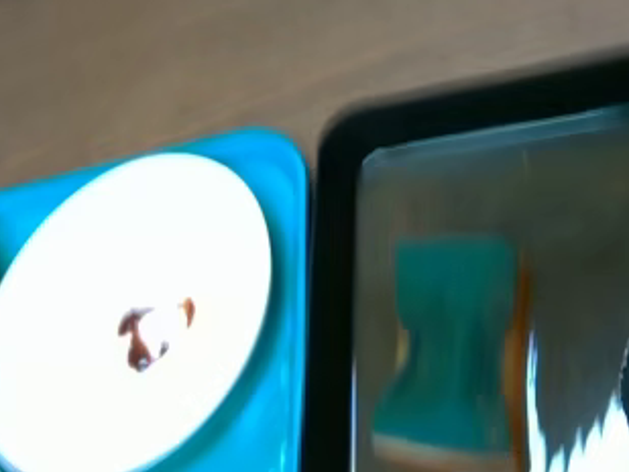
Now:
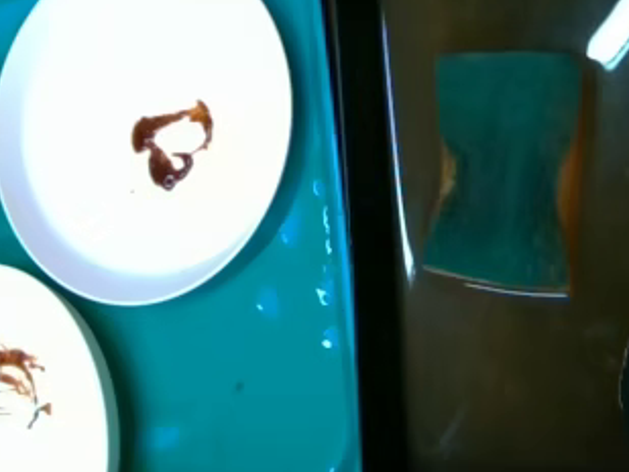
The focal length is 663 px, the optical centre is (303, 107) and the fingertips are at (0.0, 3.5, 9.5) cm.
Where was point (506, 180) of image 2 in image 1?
[452, 347]
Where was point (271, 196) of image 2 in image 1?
[233, 381]
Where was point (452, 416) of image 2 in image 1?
out of view
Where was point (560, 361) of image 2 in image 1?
out of view
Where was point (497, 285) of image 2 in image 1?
[442, 452]
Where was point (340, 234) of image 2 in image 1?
[296, 405]
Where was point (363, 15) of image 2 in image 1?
[340, 214]
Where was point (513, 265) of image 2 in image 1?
[457, 427]
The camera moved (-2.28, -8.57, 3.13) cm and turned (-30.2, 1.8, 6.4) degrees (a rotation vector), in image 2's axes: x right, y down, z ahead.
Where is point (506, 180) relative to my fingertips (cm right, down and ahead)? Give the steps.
Match in image 1: (452, 347)
Lens distortion: small
With the camera's turn undone = (452, 347) rotated by (30.2, -1.8, -6.4) degrees = (430, -29)
Parallax in y = -29 − 180 = -209 px
Pixels from centre = -29 − 107 = -136 px
Depth = (focal length × move down − pixels from centre × move ahead) ÷ parallax = (663 × (-8.57) − (-136) × 3.13) ÷ (-209) = (-5681.91 − (-425.68)) ÷ (-209) = -5256.23 ÷ (-209) = 25.1 cm
Right of the camera = (x − centre x) × depth ÷ focal length = (506 − 303) × 25.1 ÷ 663 = 7.7 cm
Down from the camera = (y − centre y) × depth ÷ focal length = (180 − 107) × 25.1 ÷ 663 = 2.8 cm
Offset = (right, down, depth) − fingertips = (7.7, 2.8, 25.1) − (0.0, 3.5, 9.5) = (7.7, -0.7, 15.6) cm
If I closed now, would that point be between the fingertips? no
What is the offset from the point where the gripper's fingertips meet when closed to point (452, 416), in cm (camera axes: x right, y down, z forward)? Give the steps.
Match in image 1: out of view, so can't triangulate
Estimated depth ≈ 27.5 cm
Right of the camera = (x − centre x) × depth ÷ focal length = (452 − 303) × 27.5 ÷ 663 = 6.2 cm
Down from the camera = (y − centre y) × depth ÷ focal length = (416 − 107) × 27.5 ÷ 663 = 12.8 cm
Offset = (right, down, depth) − fingertips = (6.2, 12.8, 27.5) − (0.0, 3.5, 9.5) = (6.2, 9.3, 18.0) cm
If I closed now, would that point be between the fingertips? no
